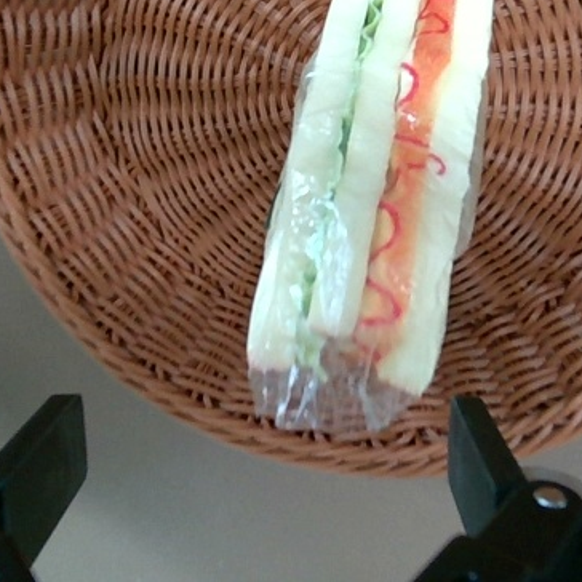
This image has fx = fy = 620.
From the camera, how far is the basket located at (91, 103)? 26.0 cm
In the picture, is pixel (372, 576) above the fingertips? no
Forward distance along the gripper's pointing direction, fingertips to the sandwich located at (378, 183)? 1.3 cm
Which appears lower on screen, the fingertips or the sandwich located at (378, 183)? the fingertips
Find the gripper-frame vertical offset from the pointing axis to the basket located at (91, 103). 7.9 cm up
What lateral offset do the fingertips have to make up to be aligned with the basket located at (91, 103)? 8.2 cm to the left
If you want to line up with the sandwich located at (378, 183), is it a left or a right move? right
